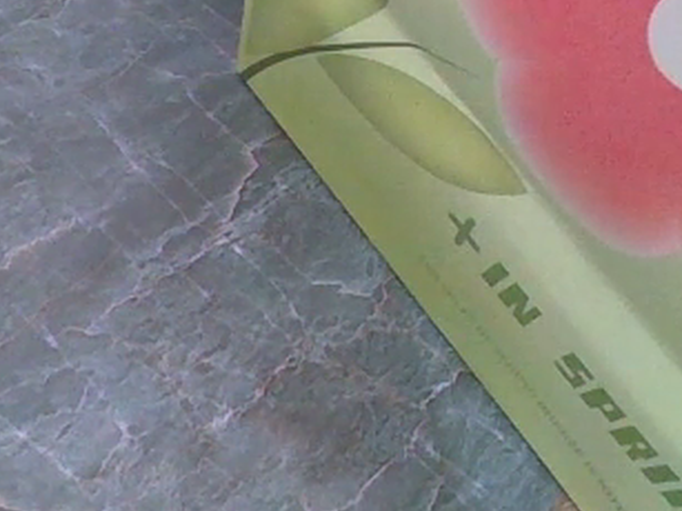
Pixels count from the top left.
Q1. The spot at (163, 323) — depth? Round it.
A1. 17 centimetres

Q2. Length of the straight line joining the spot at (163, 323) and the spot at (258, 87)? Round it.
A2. 6 centimetres

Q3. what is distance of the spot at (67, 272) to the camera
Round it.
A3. 17 centimetres

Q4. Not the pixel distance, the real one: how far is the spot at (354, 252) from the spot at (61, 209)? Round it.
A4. 6 centimetres

